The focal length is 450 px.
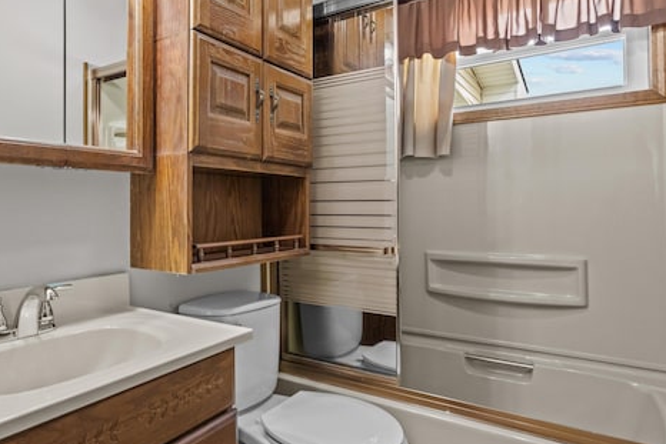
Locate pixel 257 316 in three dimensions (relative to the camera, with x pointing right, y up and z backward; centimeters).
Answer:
(-27, -34, -160)

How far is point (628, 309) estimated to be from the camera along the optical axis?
6.73ft

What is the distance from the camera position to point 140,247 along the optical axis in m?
1.37

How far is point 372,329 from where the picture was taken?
193cm

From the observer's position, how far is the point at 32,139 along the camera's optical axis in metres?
1.05

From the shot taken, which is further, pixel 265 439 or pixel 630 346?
pixel 630 346

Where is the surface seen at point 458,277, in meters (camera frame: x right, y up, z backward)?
(0.62, -0.28, -2.34)

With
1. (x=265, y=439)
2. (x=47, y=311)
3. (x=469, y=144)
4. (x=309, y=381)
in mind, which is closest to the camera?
(x=47, y=311)

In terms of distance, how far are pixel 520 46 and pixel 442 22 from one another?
0.36 m

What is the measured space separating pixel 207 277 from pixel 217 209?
0.88ft

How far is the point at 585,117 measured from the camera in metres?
2.13

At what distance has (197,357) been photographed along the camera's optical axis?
1.03m

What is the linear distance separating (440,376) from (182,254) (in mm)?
1522

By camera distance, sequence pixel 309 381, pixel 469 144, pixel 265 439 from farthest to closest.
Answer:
pixel 469 144 > pixel 309 381 > pixel 265 439

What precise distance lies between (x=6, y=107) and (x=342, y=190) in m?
1.21

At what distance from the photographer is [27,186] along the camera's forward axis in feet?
3.70

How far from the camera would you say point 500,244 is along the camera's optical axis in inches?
88.9

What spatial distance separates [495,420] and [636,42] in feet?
5.44

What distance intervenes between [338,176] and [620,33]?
1355 mm

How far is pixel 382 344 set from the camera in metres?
1.92

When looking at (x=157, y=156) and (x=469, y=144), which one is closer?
(x=157, y=156)

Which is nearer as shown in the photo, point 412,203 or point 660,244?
point 660,244

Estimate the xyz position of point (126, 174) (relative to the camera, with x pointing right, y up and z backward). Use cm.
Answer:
(-66, 15, -138)
